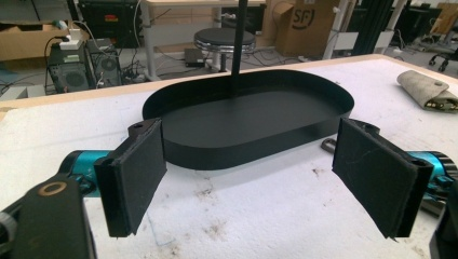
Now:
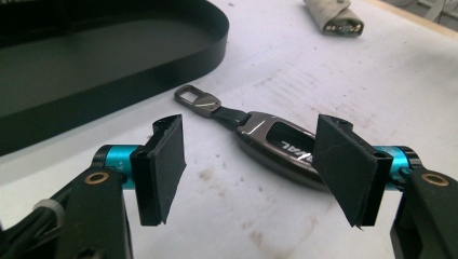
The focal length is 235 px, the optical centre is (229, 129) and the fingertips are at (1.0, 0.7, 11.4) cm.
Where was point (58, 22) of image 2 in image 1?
[229, 89]
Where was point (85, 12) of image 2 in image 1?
[243, 84]
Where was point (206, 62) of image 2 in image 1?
[336, 123]
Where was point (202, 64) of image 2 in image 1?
[334, 124]
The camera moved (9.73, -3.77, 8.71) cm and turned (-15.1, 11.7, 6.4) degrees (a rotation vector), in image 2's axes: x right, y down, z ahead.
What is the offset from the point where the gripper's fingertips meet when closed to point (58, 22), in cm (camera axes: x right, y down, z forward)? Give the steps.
In image 1: (229, 89)
Lens distortion: small
Corrected for the turn = (229, 89) rotated by (15.1, -11.7, -6.4) degrees = (169, 22)
Disparity in x = 169 - 58 = 111 px
Pixels from centre = 169 - 229 = -60 px
Depth = (focal length · move right - pixels from centre · move ahead) / disparity = (235 · 9.73 - (-60) · 8.71) / 111 = (2286.55 - (-522.6)) / 111 = 2809.15 / 111 = 25.3 cm
Right of the camera ≈ -18.5 cm
Down from the camera ≈ -11.7 cm
From the fingertips = (right, down, depth) - fingertips = (-18.5, -11.7, 25.3) - (1.0, 0.7, 11.4) = (-19.5, -12.4, 13.9) cm
Between the fingers? no
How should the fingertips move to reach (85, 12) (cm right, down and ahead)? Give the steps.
In image 1: (243, 84)
Lens distortion: small
Corrected for the turn = (243, 84) rotated by (15.1, -11.7, -6.4) degrees = (184, 15)
Disparity in x = 184 - 85 = 99 px
Pixels from centre = 184 - 229 = -45 px
Depth = (focal length · move right - pixels from centre · move ahead) / disparity = (235 · 9.73 - (-45) · 8.71) / 99 = (2286.55 - (-391.95)) / 99 = 2678.5 / 99 = 27.1 cm
Right of the camera ≈ -16.7 cm
Down from the camera ≈ -13.7 cm
From the fingertips = (right, down, depth) - fingertips = (-16.7, -13.7, 27.1) - (1.0, 0.7, 11.4) = (-17.7, -14.4, 15.7) cm
Between the fingers? no
